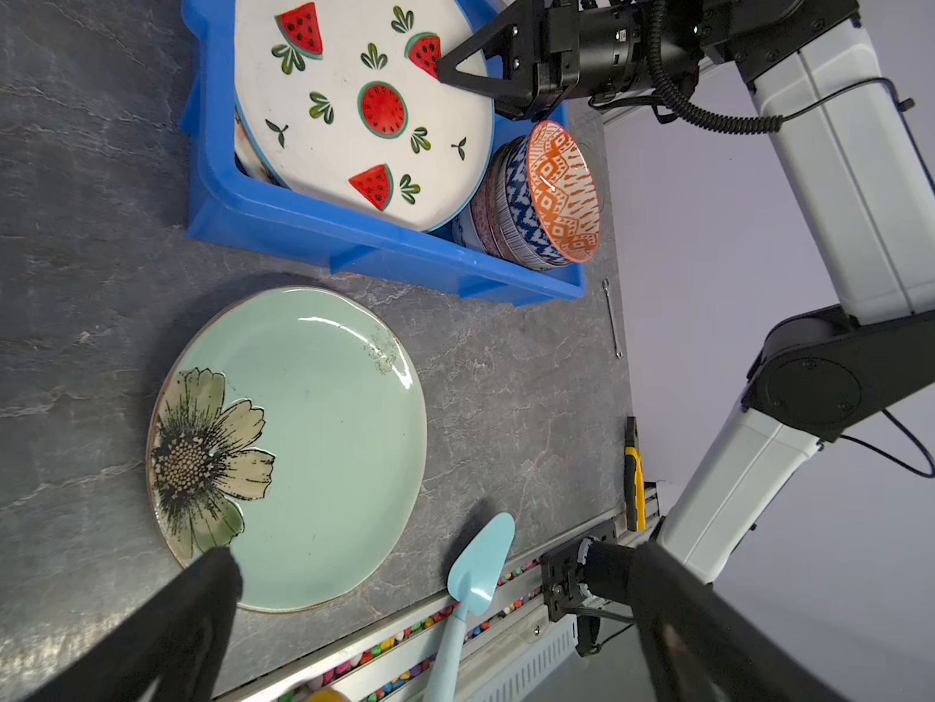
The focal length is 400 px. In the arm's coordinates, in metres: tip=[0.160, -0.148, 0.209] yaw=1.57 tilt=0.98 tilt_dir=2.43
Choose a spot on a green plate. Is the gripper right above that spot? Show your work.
Green plate: at (287, 444)
Where the gripper would land: (191, 496)
Offset right in the image: about 0.057 m
Offset up in the image: about 0.025 m
Image right, in the arm's axes = (cos(yaw), sin(yaw)) = (cos(1.57), sin(1.57)) = (0.001, 1.000)
Image up, in the arm's axes = (-sin(yaw), cos(yaw)) = (-1.000, 0.001)
Move = offset right * image right + offset up * image up = 0.057 * (0.001, 1.000) + 0.025 * (-1.000, 0.001) = (-0.025, 0.057) m
Goal = tip + move = (0.160, -0.148) + (-0.025, 0.057) = (0.135, -0.091) m
Length of the move = sqrt((-0.025)^2 + 0.057^2) = 0.062 m
Lined up (within 0.02 m)? 0.062 >= 0.02, so no
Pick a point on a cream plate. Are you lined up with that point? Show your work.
Cream plate: at (369, 137)
Where the gripper would land: (191, 496)
Offset right in the image: about 0.083 m
Offset up in the image: about 0.238 m
Image right, in the arm's axes = (cos(yaw), sin(yaw)) = (cos(1.57), sin(1.57)) = (0.001, 1.000)
Image up, in the arm's axes = (-sin(yaw), cos(yaw)) = (-1.000, 0.001)
Move = offset right * image right + offset up * image up = 0.083 * (0.001, 1.000) + 0.238 * (-1.000, 0.001) = (-0.238, 0.083) m
Goal = tip + move = (0.160, -0.148) + (-0.238, 0.083) = (-0.078, -0.065) m
Length of the move = sqrt((-0.238)^2 + 0.083^2) = 0.252 m
Lined up (within 0.02 m)? 0.252 >= 0.02, so no
